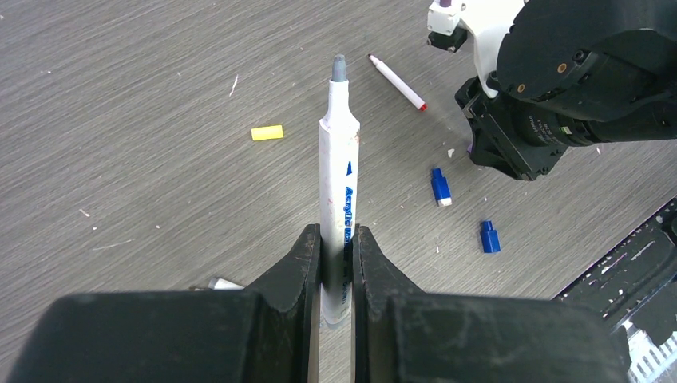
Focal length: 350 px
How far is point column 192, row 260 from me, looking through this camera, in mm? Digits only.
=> 325
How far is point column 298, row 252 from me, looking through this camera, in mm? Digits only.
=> 107
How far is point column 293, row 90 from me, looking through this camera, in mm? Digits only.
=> 363
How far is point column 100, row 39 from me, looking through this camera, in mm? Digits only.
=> 345
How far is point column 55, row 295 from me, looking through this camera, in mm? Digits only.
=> 305
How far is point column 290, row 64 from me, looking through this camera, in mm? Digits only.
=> 366
